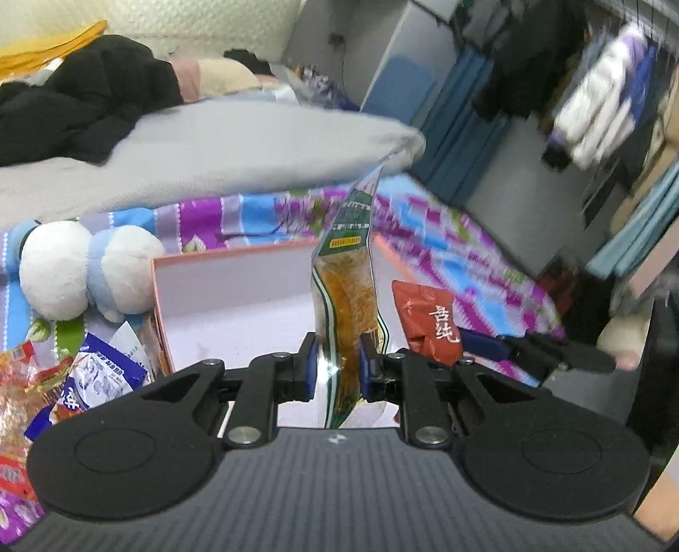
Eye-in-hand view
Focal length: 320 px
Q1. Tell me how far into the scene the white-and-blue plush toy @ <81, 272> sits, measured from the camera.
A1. Roughly 11.6 inches.

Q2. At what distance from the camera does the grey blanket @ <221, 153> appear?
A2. Roughly 24.4 inches.

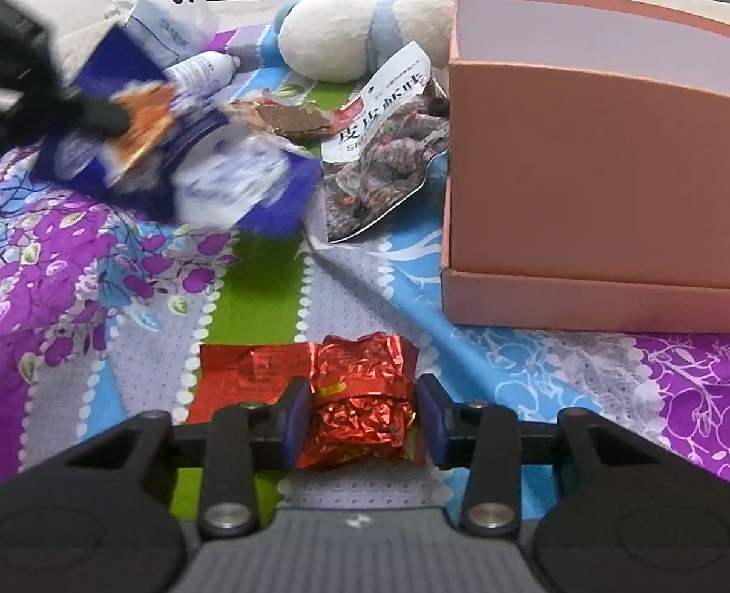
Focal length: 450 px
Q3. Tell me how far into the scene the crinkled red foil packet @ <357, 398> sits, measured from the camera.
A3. Roughly 5.6 inches.

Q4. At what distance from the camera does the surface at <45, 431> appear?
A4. Roughly 7.2 inches.

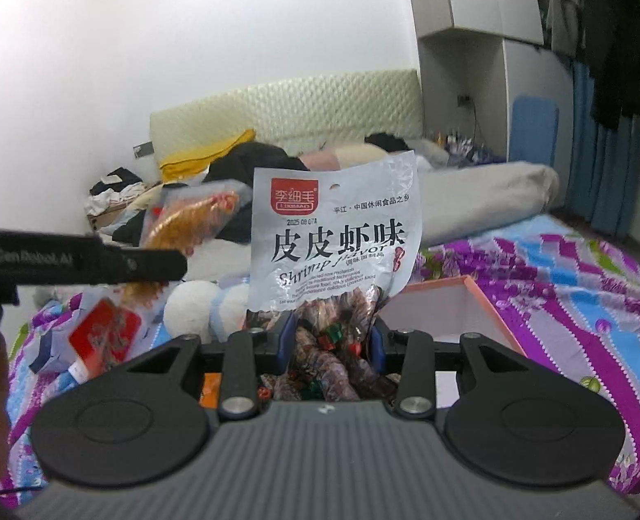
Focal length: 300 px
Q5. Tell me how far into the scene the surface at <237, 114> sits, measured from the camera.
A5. Roughly 67.2 inches.

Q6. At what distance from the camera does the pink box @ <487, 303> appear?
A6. Roughly 14.2 inches.

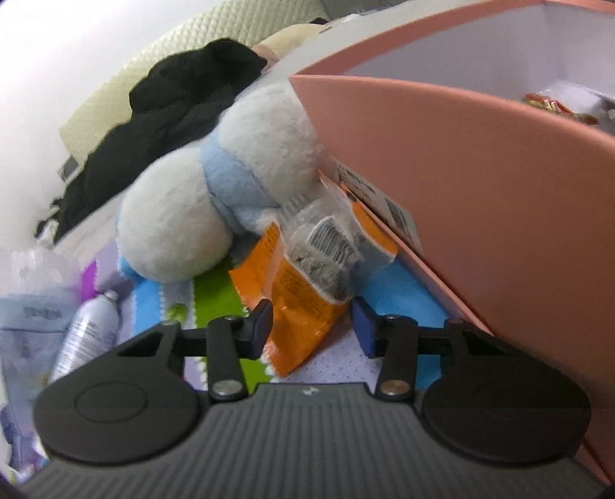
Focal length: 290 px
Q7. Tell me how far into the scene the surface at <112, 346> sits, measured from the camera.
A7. Roughly 10.4 inches.

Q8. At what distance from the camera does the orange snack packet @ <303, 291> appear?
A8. Roughly 5.7 inches.

